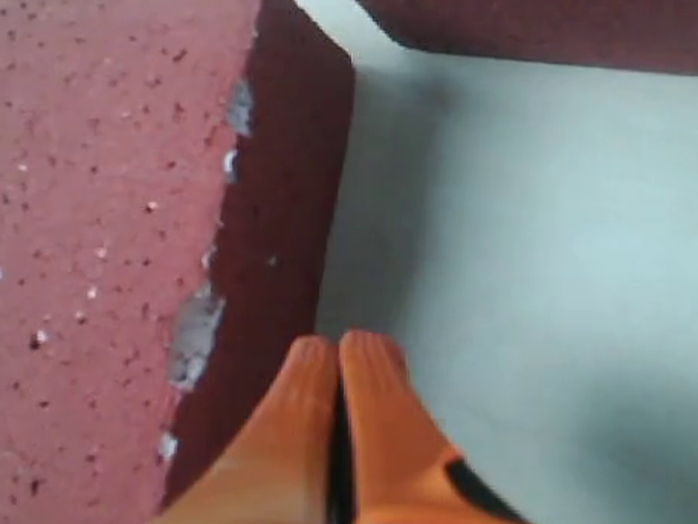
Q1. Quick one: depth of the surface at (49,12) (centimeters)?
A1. 15.6 centimeters

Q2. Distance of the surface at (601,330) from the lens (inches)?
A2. 6.9 inches

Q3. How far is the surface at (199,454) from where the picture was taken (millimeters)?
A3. 142 millimeters

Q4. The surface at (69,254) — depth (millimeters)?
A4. 147 millimeters

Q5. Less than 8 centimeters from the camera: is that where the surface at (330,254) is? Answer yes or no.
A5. no

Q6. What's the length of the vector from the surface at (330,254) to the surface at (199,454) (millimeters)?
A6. 73 millimeters

